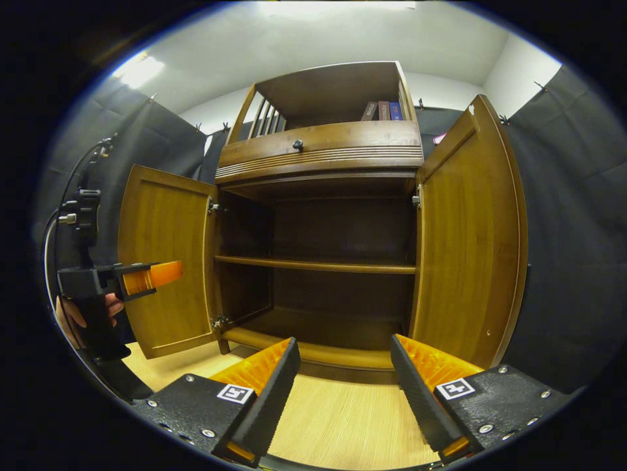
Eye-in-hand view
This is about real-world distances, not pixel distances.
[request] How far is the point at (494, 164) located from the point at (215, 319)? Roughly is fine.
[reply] 46 cm
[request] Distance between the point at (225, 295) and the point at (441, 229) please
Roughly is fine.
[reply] 41 cm
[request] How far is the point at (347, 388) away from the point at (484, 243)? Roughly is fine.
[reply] 31 cm
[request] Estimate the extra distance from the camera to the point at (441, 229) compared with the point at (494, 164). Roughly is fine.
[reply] 9 cm
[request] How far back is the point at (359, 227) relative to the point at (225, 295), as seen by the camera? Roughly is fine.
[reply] 10 cm
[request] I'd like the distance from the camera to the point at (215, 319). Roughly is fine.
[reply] 35 cm
